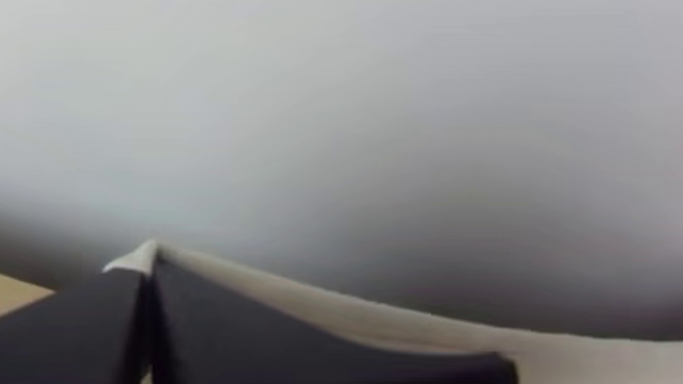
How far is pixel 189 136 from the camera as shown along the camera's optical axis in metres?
0.331

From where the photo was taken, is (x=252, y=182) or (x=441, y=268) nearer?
(x=252, y=182)

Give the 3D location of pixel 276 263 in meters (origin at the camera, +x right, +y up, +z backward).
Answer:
(-0.047, -0.053, -0.395)

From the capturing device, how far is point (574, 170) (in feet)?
1.302

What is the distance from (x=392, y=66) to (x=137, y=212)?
200mm

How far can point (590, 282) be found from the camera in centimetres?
47.1

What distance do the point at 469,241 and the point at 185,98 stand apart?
9.42 inches

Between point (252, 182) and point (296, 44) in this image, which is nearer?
point (296, 44)

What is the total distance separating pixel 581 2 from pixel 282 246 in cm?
27.2

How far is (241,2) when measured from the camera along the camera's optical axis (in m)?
0.291

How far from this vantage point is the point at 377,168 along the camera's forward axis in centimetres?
36.6

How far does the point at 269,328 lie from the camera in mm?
67

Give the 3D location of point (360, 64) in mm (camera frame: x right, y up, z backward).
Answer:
(13, 76, -323)

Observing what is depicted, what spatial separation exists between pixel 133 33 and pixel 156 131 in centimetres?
6.7

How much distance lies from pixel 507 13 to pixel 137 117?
24.8 cm

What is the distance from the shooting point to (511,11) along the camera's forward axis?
1.050 ft

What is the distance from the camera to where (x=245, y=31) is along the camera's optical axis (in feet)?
0.986

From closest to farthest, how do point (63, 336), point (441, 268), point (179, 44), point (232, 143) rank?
point (63, 336)
point (179, 44)
point (232, 143)
point (441, 268)

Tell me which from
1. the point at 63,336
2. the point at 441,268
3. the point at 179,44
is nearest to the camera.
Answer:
the point at 63,336

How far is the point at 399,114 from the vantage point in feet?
1.134

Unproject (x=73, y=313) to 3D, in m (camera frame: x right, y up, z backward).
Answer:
(-0.033, -0.016, -0.062)

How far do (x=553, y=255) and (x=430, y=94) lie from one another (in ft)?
0.657

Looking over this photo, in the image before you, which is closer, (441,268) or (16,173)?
(16,173)
